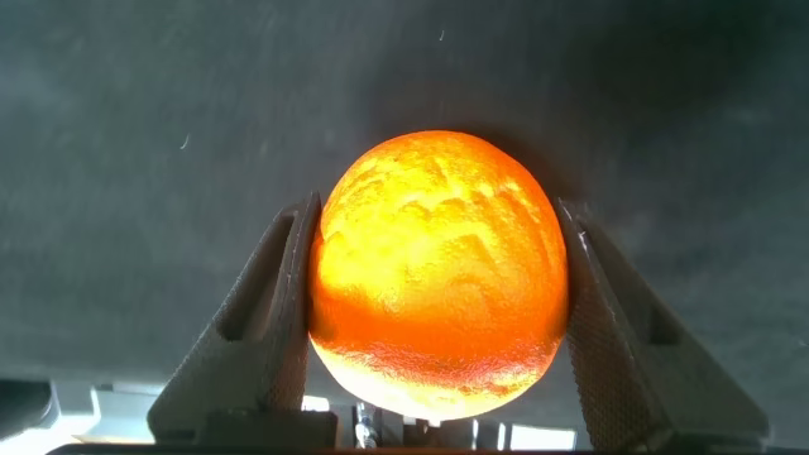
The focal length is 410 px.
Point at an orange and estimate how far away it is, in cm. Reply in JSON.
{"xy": [439, 260], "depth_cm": 8.7}
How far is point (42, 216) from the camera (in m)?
0.187
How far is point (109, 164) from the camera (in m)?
0.160
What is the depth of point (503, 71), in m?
0.118
